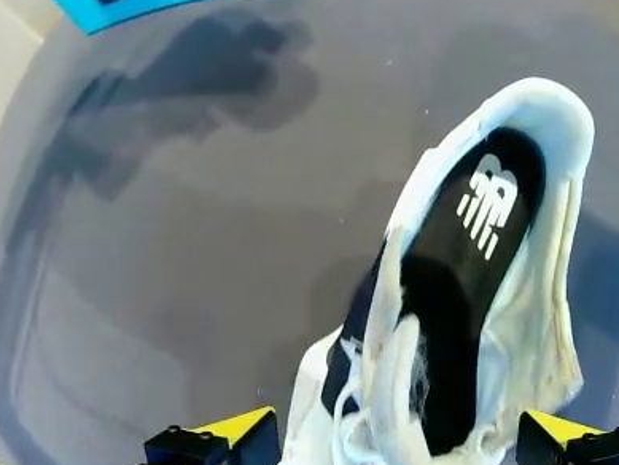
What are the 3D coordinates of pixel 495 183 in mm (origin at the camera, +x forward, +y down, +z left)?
(168, -31, -102)

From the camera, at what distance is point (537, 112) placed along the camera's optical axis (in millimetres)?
107

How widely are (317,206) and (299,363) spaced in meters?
0.10

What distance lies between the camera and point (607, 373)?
15.8cm

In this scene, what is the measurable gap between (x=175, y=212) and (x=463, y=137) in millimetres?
205

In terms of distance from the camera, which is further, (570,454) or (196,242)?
(196,242)

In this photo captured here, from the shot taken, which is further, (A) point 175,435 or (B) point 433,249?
(B) point 433,249

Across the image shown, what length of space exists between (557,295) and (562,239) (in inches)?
0.95

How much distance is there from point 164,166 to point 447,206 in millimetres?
218

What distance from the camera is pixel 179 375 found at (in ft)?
0.72

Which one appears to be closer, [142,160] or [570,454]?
[570,454]

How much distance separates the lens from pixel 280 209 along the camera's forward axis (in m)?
0.23

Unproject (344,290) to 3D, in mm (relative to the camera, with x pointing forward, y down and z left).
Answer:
(209, 37, -22)

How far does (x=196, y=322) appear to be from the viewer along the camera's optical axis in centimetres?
22.4

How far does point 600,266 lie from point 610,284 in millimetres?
17

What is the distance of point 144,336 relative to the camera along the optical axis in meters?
0.23

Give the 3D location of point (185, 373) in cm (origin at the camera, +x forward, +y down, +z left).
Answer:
(21.9, 9.5, 9.6)

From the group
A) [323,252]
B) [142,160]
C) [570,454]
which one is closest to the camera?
[570,454]

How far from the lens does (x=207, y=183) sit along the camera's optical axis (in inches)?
9.64

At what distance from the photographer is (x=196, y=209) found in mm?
242

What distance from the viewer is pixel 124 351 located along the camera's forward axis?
0.23 metres

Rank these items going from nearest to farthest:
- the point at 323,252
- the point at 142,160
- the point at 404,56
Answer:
the point at 323,252
the point at 404,56
the point at 142,160
